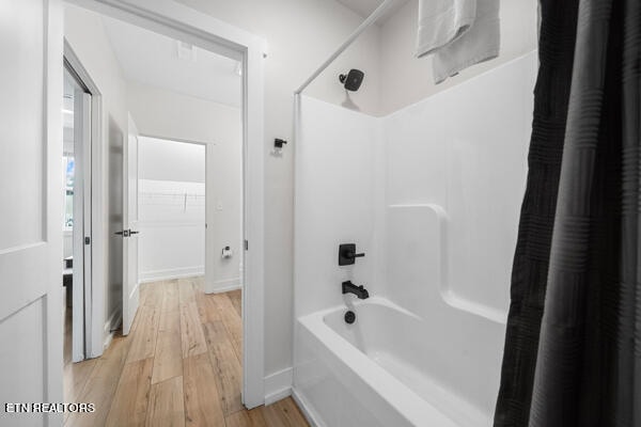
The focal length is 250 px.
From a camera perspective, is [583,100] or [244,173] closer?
[583,100]

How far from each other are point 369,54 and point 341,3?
1.21 feet

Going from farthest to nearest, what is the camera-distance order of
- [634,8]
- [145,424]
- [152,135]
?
1. [152,135]
2. [145,424]
3. [634,8]

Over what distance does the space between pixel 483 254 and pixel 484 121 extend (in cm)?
66

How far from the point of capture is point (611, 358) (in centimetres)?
35

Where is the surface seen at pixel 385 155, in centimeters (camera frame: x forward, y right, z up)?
(179, 46, 42)

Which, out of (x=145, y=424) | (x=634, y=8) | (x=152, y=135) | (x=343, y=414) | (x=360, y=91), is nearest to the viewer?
(x=634, y=8)

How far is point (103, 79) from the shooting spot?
188 centimetres

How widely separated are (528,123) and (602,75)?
903 mm

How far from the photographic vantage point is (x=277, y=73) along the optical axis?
143 cm

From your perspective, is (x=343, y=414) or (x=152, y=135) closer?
(x=343, y=414)

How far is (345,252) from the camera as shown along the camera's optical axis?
5.27 ft

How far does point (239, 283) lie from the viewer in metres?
3.45

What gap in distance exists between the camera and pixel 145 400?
1.38m

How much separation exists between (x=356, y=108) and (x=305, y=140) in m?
0.56

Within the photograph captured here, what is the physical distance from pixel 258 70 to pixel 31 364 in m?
1.46

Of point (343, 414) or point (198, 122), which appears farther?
point (198, 122)

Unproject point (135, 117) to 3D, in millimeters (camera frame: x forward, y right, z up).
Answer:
(2764, -2057, 1061)

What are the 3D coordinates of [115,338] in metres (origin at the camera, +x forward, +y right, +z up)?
(2.00, -1.64, -1.01)

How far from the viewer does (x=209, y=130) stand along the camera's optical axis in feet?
10.4

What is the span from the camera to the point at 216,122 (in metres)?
3.23

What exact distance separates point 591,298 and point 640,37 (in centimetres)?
35

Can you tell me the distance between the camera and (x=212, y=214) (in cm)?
323
